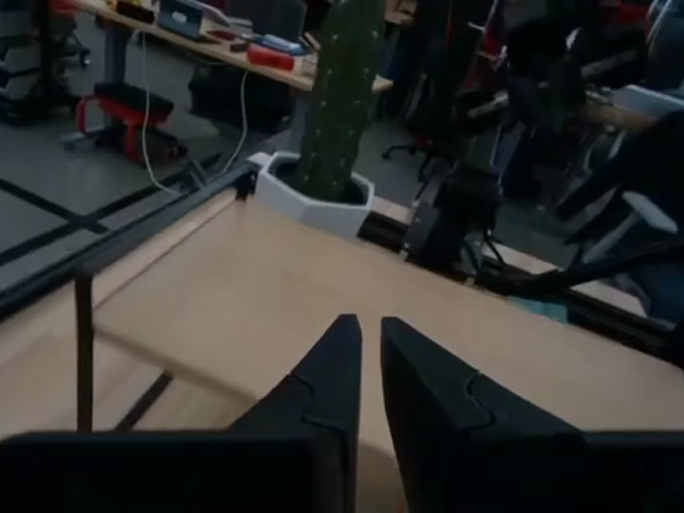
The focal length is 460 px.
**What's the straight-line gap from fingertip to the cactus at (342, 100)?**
413 millimetres

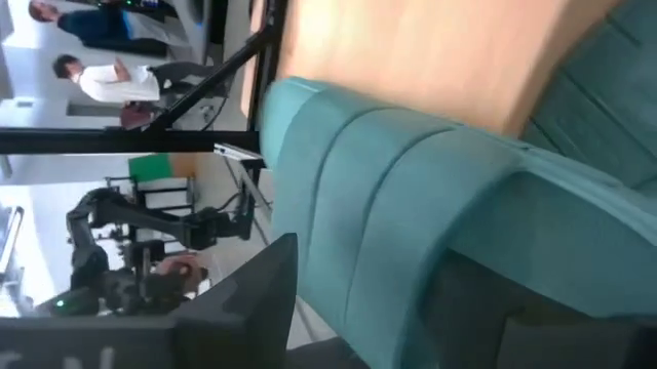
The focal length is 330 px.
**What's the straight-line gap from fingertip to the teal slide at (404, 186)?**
26 millimetres

